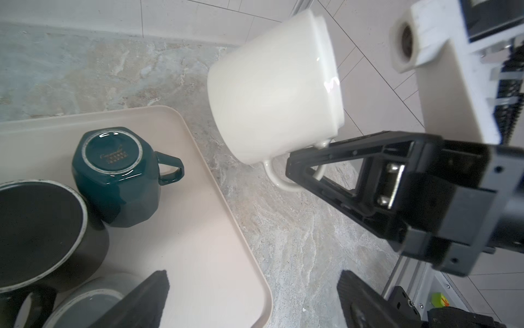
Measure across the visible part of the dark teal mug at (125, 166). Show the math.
Actual span ≈ 8.5 cm
Edge pixels: (99, 213), (142, 139)
Span in the image = sqrt((142 - 99)^2 + (213 - 139)^2) = 86 px
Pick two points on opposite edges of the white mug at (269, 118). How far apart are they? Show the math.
Actual span ≈ 9.1 cm
Edge pixels: (226, 143), (338, 79)
Span in the image = sqrt((338 - 226)^2 + (143 - 79)^2) = 129 px
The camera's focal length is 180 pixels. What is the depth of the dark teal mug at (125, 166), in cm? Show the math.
Distance = focal length * actual span / span in the image = 180 * 8.5 / 86 = 17.8 cm
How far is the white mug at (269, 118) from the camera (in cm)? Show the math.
Distance = focal length * actual span / span in the image = 180 * 9.1 / 129 = 12.7 cm
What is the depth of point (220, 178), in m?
0.335
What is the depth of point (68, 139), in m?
0.258
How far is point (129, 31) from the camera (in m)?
0.411
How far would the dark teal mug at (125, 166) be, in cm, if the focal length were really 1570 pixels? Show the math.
Distance = focal length * actual span / span in the image = 1570 * 8.5 / 86 = 155.2 cm
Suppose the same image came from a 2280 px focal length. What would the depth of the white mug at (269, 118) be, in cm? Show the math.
Distance = focal length * actual span / span in the image = 2280 * 9.1 / 129 = 160.8 cm
